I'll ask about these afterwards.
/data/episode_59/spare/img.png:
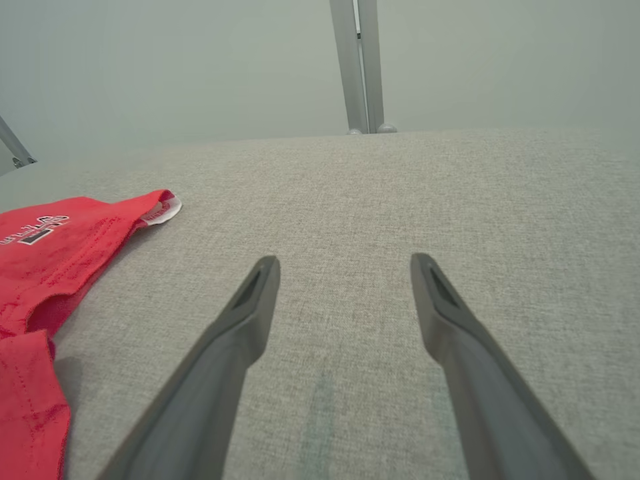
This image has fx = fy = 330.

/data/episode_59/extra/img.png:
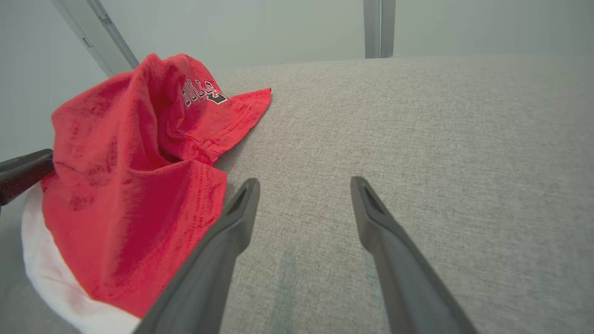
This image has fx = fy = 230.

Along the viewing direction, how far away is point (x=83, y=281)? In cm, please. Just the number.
14.8

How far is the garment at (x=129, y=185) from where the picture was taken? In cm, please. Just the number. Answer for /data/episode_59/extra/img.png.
14.1

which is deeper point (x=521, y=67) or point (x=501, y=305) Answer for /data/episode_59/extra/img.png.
point (x=521, y=67)

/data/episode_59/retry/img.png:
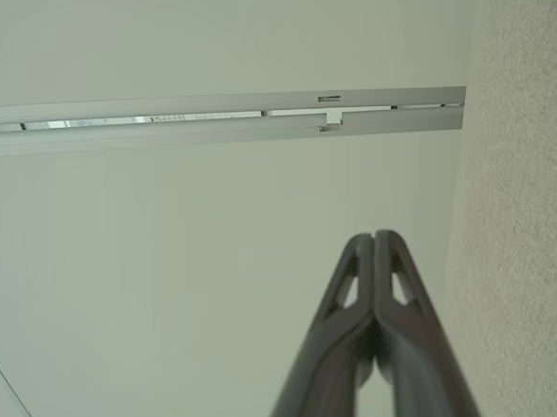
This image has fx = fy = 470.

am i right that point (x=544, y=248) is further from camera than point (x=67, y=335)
No.

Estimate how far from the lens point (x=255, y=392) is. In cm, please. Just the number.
109.8

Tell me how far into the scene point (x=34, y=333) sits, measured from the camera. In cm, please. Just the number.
98.0

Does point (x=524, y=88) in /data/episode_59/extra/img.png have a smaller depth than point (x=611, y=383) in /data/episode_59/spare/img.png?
No.

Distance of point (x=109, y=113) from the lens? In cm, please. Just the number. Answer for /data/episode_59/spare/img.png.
80.3

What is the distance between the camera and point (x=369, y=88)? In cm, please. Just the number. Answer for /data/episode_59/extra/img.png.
24.9

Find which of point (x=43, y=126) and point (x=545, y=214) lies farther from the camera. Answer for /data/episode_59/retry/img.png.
point (x=43, y=126)

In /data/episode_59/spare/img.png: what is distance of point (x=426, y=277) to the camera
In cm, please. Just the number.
9.4

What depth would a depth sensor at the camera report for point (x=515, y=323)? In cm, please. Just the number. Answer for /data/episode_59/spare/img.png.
14.3

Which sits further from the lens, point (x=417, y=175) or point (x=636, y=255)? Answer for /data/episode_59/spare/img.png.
point (x=417, y=175)

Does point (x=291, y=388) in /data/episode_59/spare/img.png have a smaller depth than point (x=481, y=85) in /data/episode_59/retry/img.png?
Yes.

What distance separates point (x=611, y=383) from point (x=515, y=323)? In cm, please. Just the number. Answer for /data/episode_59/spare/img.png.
3.9

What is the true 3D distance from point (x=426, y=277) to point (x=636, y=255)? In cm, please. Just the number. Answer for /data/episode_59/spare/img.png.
14.4

